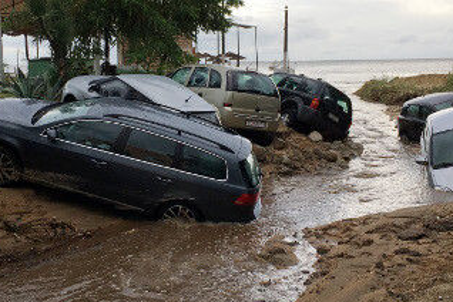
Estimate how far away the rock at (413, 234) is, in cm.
771.1
